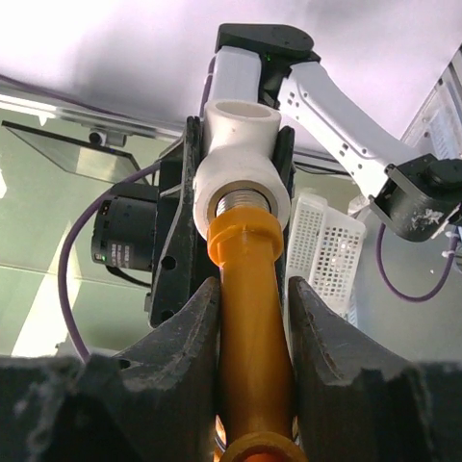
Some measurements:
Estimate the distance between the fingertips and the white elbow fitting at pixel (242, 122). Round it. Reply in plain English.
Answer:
Straight-line range from the fingertips to the white elbow fitting at pixel (242, 122): 2 in.
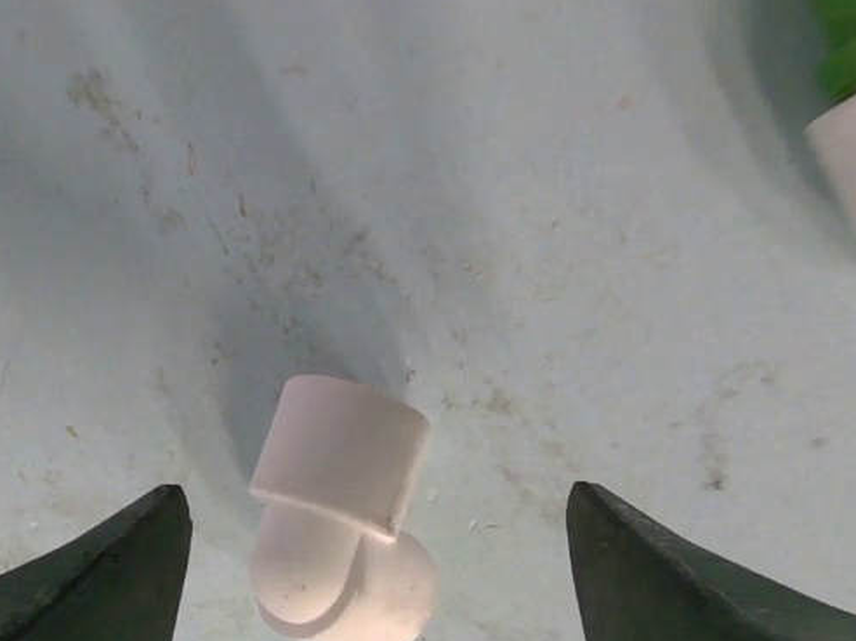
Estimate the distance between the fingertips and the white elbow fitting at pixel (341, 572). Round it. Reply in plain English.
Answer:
Straight-line range from the fingertips to the white elbow fitting at pixel (341, 572): 1 in.
